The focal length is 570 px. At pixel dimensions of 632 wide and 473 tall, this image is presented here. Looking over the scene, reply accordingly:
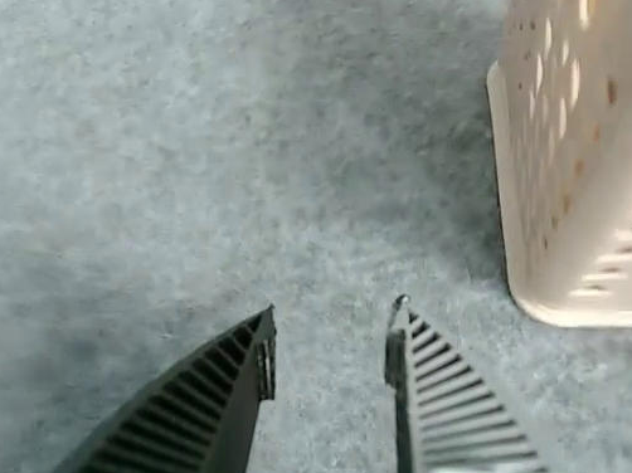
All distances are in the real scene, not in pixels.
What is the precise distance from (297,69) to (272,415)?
18.5cm

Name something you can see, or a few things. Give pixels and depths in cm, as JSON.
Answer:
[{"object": "basket", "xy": [606, 137], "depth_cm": 14.6}]

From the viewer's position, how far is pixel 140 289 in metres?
0.261

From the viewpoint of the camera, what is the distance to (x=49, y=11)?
14.62 inches

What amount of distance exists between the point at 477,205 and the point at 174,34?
0.210m

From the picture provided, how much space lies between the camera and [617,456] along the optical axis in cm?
20.2

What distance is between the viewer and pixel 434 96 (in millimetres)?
289

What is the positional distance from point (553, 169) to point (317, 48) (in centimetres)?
17.1

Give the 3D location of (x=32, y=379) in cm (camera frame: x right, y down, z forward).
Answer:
(-12.6, 6.3, 24.8)

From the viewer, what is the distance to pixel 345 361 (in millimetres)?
231

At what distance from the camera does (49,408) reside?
0.789 feet

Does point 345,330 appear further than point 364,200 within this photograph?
No

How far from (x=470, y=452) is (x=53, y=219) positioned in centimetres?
26.2

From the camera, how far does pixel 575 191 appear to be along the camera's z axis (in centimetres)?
17.0

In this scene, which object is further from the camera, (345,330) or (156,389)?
(345,330)

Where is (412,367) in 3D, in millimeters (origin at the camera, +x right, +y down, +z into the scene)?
(17, 23, 102)

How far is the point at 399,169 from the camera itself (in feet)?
0.890

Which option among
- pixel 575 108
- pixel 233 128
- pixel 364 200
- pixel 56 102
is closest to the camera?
pixel 575 108
